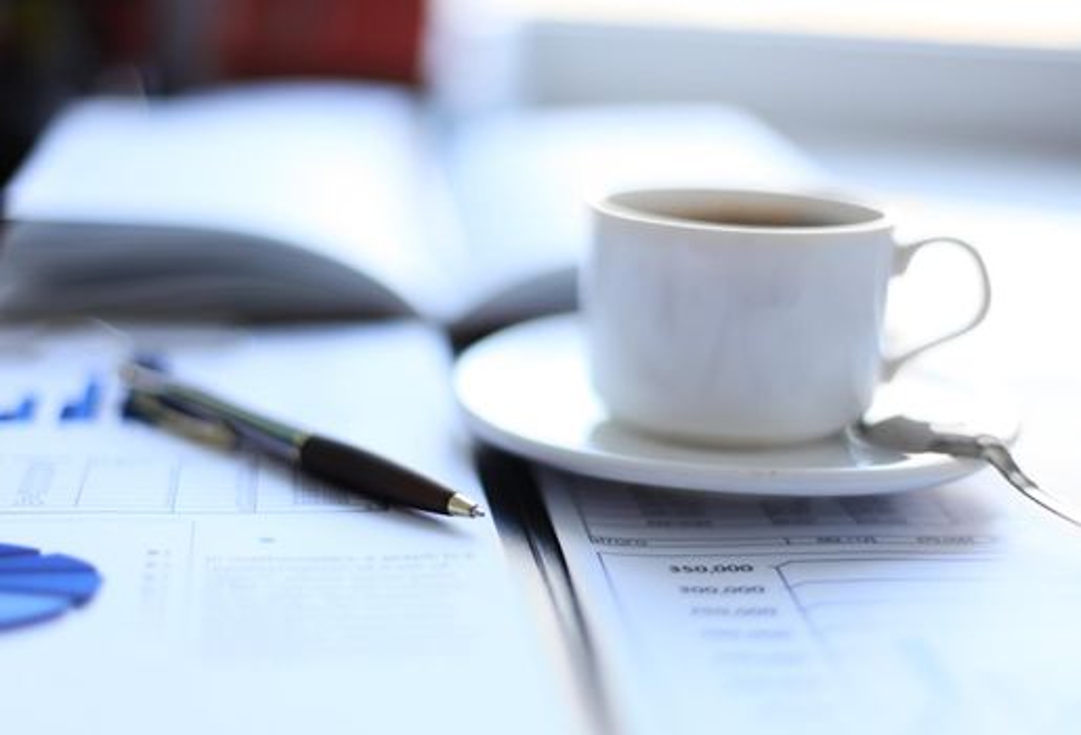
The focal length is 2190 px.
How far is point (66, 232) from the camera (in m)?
0.715
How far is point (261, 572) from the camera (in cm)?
50.2
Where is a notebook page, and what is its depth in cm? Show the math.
Location: (250, 183)
Endpoints: (19, 171), (439, 200)
Apparent size = √((439 - 19)² + (200 - 171)²) = 421 px
Physical size ≈ 16.0 cm
Depth = focal length × physical size / apparent size = 2190 × 16.0 / 421 = 83.2 cm
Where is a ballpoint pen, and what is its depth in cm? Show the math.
Location: (280, 442)
Endpoints: (120, 374), (481, 513)
Apparent size = √((481 - 120)² + (513 - 374)²) = 387 px
Physical size ≈ 10.2 cm
Depth = focal length × physical size / apparent size = 2190 × 10.2 / 387 = 57.7 cm
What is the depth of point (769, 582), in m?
0.509
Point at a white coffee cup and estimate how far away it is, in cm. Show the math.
Location: (742, 311)
Endpoints: (586, 311), (985, 311)
Apparent size = 985 - 586 = 399 px
Physical size ≈ 10.2 cm
Depth = focal length × physical size / apparent size = 2190 × 10.2 / 399 = 56.0 cm
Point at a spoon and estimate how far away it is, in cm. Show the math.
Location: (960, 448)
Endpoints: (863, 421), (1079, 517)
Apparent size = √((1079 - 863)² + (517 - 421)²) = 236 px
Physical size ≈ 6.0 cm
Depth = focal length × physical size / apparent size = 2190 × 6.0 / 236 = 55.7 cm
